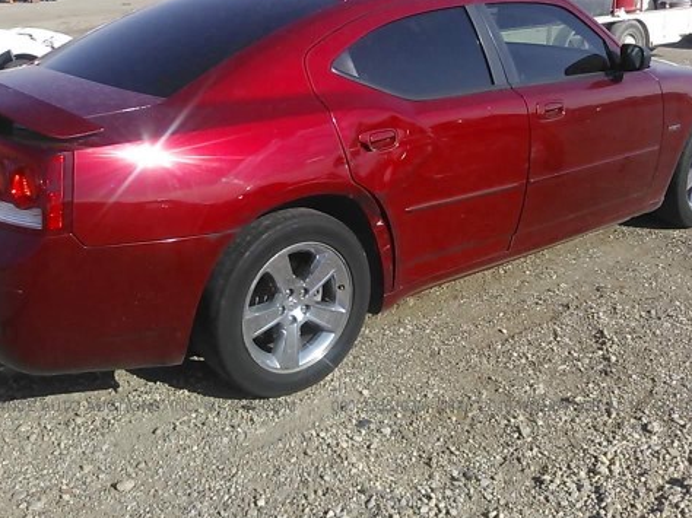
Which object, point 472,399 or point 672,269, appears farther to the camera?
point 672,269

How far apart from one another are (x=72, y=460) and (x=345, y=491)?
38.1 inches

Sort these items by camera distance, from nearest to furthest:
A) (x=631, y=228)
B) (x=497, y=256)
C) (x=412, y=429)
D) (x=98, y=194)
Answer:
1. (x=98, y=194)
2. (x=412, y=429)
3. (x=497, y=256)
4. (x=631, y=228)

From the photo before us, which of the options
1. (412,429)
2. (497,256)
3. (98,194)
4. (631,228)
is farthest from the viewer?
(631,228)

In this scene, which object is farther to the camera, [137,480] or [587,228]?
[587,228]

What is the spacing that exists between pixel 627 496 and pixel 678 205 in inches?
110

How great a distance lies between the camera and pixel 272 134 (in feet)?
9.66

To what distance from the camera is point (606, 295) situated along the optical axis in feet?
14.0

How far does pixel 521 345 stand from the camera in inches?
148

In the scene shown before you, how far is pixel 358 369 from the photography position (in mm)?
3516

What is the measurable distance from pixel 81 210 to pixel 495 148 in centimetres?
190

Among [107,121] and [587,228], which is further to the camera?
[587,228]

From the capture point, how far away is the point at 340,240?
10.6 feet

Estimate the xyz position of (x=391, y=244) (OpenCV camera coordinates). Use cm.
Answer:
(19, -6, 344)

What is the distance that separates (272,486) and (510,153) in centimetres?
187

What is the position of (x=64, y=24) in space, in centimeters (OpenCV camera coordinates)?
(-786, -658, 2250)

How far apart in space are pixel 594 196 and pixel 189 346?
7.70ft

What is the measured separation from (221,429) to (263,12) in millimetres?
1728

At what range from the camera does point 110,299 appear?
275cm

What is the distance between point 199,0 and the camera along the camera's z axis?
12.4 feet

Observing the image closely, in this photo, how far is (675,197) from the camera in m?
5.03

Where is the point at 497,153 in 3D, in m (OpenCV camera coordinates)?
(0.68, -0.47, 3.69)

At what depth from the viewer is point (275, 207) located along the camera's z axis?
302 centimetres
